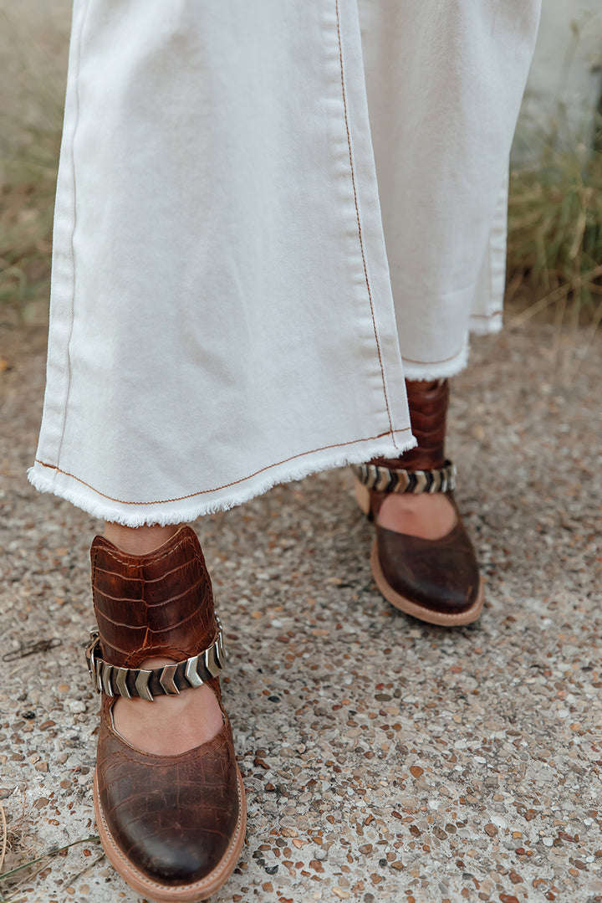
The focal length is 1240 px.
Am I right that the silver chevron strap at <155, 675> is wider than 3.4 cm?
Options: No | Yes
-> No
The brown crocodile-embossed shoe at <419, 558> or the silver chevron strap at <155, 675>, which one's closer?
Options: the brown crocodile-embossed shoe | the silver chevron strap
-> the silver chevron strap
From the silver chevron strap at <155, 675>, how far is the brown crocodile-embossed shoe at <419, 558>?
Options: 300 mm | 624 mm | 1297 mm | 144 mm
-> 300 mm
